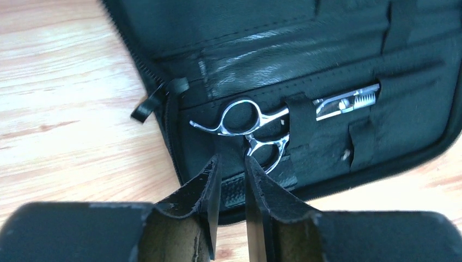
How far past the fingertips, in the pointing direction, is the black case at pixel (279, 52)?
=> 4.6 centimetres
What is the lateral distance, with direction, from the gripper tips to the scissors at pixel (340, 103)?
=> 7.3 centimetres to the right
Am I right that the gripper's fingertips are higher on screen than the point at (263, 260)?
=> yes
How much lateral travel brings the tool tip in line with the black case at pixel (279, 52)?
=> 2.8 centimetres to the right
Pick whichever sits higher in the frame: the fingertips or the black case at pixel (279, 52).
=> the black case at pixel (279, 52)
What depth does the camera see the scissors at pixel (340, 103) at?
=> 15.9 centimetres
